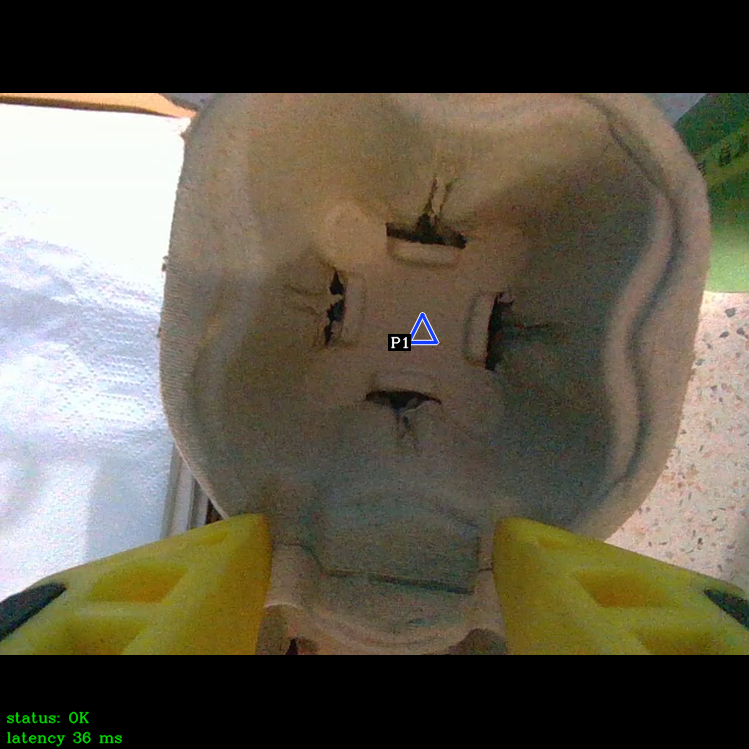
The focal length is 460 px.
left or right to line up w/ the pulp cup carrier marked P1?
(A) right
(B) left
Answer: A
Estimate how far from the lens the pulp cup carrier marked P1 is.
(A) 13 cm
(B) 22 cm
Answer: A
